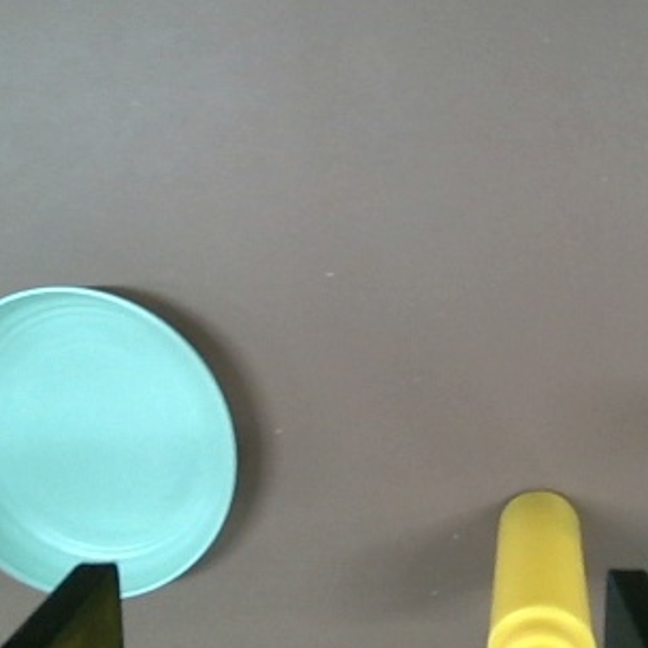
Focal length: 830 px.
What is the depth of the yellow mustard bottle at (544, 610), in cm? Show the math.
Actual span ≈ 4.3 cm
Endpoints: (493, 610), (589, 610)
Span in the image = 589 - 493 = 96 px
Distance from the camera = focal length × actual span / span in the image = 830 × 4.3 / 96 = 37.2 cm
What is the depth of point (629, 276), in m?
0.462
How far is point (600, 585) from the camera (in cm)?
49.6
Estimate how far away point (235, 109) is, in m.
0.475
